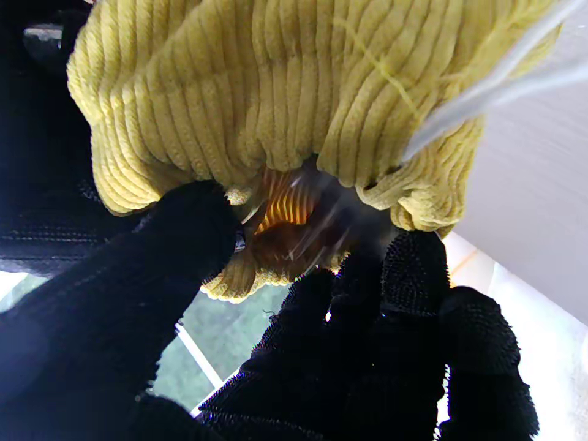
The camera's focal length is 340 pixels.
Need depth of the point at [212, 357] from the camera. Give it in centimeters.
49
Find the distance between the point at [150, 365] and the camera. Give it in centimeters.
6
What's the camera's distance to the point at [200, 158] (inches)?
3
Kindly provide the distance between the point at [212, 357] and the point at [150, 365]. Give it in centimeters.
47
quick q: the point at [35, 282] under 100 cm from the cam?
yes
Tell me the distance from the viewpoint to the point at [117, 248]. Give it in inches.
3
